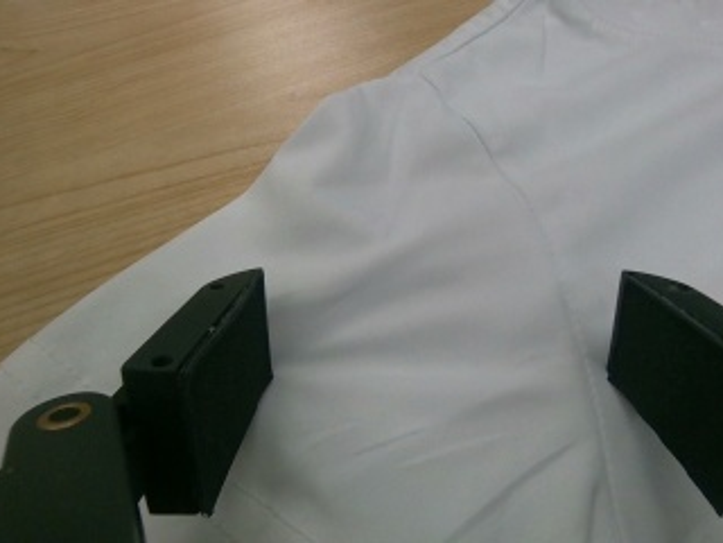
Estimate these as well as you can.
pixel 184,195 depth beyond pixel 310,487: 1.5 inches
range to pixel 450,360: 4.1 inches
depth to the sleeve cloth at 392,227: 4.8 inches
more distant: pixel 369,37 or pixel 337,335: pixel 369,37
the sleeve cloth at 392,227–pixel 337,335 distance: 1.2 inches
